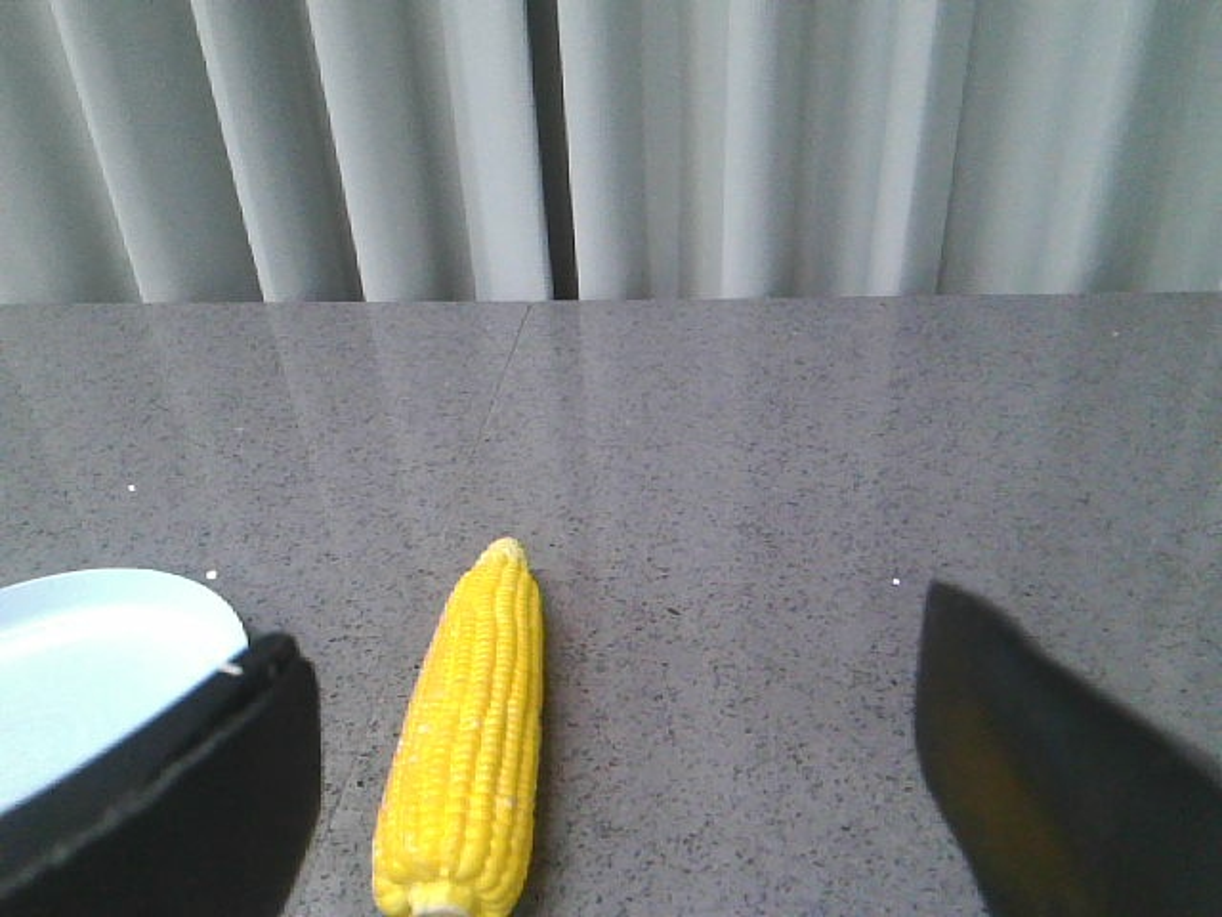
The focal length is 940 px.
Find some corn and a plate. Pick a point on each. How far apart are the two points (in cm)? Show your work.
Corn: at (463, 736), depth ≈ 32.0 cm
Plate: at (84, 667), depth ≈ 41.7 cm
Offset across the image ≈ 18.1 cm
Depth offset = 41.7 - 32.0 = 9.7 cm
Total distance = sqrt(offset across the image^2 + depth offset^2) = sqrt(18.1^2 + 9.7^2) = 20.5 cm
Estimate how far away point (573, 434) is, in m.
0.577
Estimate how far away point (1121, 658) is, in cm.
40.2
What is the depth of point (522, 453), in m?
0.562
